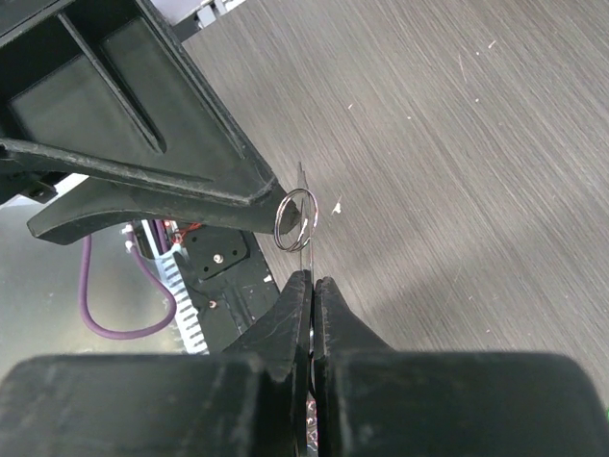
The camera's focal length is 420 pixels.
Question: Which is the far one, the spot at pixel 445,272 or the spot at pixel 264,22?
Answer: the spot at pixel 264,22

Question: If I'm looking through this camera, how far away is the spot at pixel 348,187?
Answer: 463 mm

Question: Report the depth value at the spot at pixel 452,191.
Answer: 428 mm

